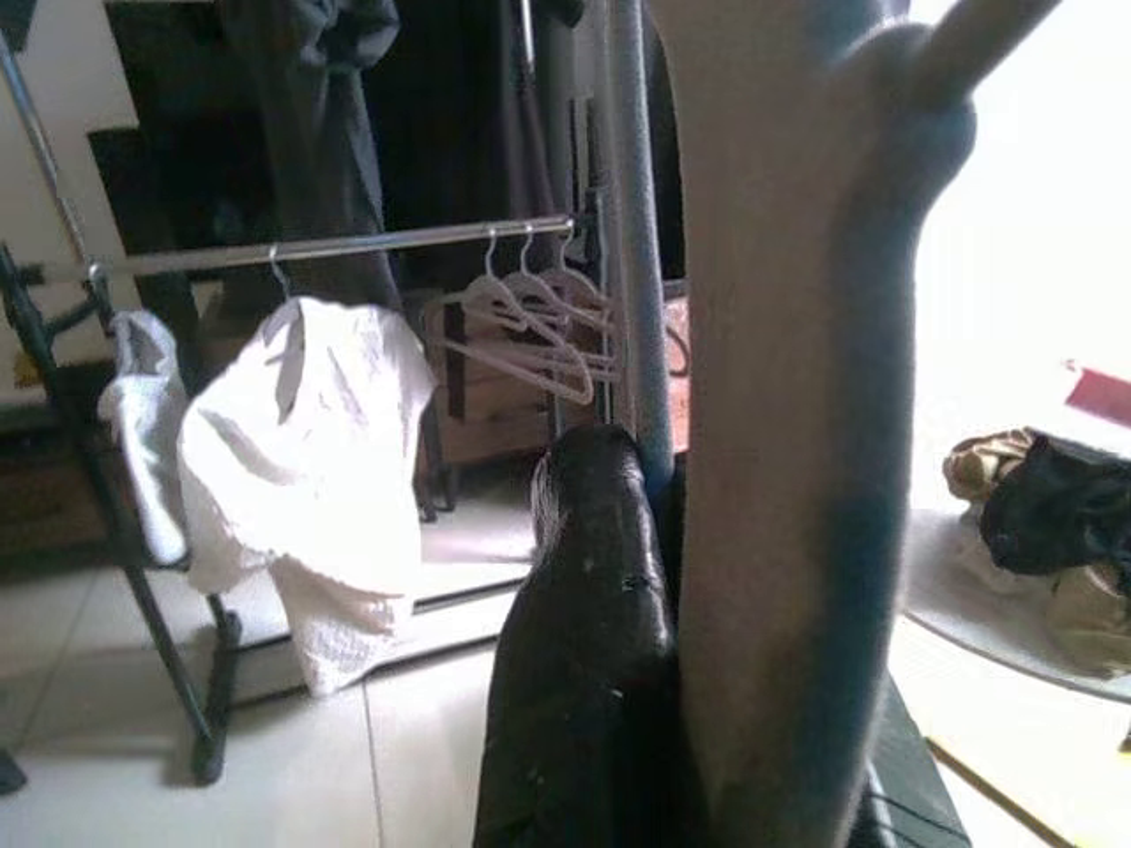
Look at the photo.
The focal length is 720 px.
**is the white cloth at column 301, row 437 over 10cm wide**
Yes

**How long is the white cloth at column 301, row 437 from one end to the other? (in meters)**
It measures roughly 0.401m.

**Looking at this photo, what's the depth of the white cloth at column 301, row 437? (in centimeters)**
I'd say 85.6cm.

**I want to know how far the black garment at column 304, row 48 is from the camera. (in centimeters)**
About 87.1cm from the camera.

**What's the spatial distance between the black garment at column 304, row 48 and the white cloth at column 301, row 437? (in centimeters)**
Just about 47.8cm.

